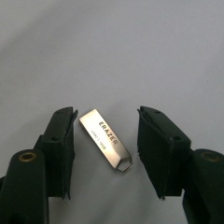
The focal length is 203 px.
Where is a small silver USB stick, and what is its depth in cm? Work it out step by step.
Pixel: (104, 139)
Edges: (87, 113), (127, 168)
Size in the image = sqrt((127 - 87)**2 + (168 - 113)**2) = 68 px
Physical size ~ 3.7 cm
Depth = focal length * physical size / size in the image = 203 * 3.7 / 68 = 11.0 cm
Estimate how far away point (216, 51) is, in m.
0.141
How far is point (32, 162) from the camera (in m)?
0.064
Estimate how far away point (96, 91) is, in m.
0.125
